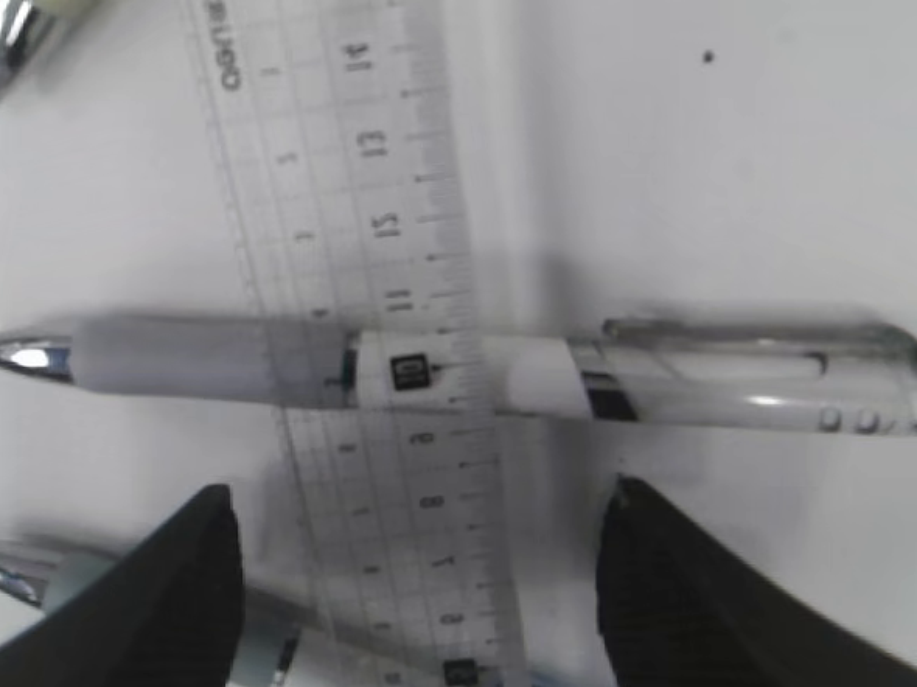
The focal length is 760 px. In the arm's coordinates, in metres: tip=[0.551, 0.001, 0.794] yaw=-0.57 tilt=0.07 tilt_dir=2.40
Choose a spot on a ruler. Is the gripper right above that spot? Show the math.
Ruler: pixel (324, 97)
Going straight down, the gripper lands at: (414, 503)
Offset right in the picture ≈ -0.013 m
Offset up in the picture ≈ 0.061 m
Picture right, in the arm's axes = (cos(yaw), sin(yaw)) = (cos(-0.57), sin(-0.57)) = (0.842, -0.540)
Picture up, in the arm's axes = (-sin(yaw), cos(yaw)) = (0.540, 0.842)
Move = offset right * picture right + offset up * picture up = -0.013 * (0.842, -0.540) + 0.061 * (0.540, 0.842) = (0.022, 0.058) m
Goal = tip + move = (0.551, 0.001) + (0.022, 0.058) = (0.573, 0.059) m
Distance to move = sqrt(0.022^2 + 0.058^2) = 0.062 m
Lined up (within 0.02 m)? 0.062 >= 0.02, so no
